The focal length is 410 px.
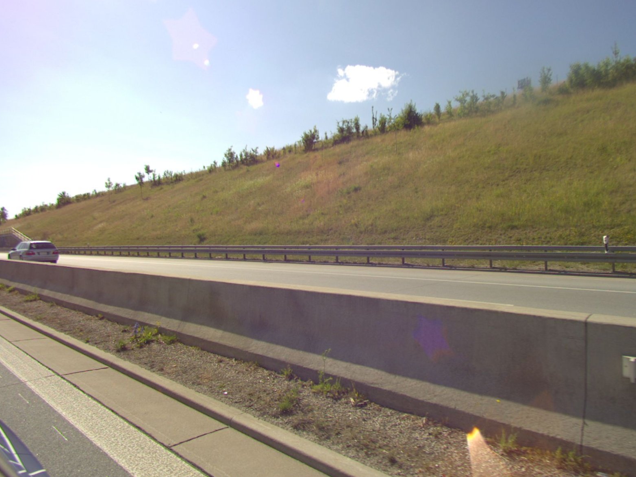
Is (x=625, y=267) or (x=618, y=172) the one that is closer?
(x=625, y=267)

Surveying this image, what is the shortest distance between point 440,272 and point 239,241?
63.7 ft

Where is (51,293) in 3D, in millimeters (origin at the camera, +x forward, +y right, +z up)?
(9846, -6384, -1292)

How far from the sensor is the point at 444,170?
96.5 feet

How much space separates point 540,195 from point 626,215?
15.2 ft

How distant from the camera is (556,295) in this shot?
9.00 metres

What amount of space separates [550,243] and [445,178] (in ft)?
40.4

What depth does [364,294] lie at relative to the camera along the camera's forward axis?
961 cm

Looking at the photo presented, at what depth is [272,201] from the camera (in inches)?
1577

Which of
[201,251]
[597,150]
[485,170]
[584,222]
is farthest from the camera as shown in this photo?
[201,251]

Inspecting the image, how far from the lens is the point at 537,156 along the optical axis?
25.7 meters

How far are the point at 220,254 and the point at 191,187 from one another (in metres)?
47.3

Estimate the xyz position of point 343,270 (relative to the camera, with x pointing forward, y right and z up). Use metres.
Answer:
(17.53, 1.08, -1.35)

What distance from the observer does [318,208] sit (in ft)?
107

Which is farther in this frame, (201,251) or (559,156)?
(201,251)

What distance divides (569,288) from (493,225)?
9.90m

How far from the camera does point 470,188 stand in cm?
2508

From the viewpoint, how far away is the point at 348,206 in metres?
30.0

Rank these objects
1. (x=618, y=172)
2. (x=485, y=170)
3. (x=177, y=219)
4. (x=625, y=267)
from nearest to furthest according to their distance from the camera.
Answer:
(x=625, y=267) → (x=618, y=172) → (x=485, y=170) → (x=177, y=219)

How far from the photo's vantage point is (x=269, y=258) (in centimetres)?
2580

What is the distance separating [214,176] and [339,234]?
52.1m

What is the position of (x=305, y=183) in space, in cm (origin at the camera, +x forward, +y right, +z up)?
(4049, -119, 537)

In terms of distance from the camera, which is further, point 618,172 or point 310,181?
point 310,181
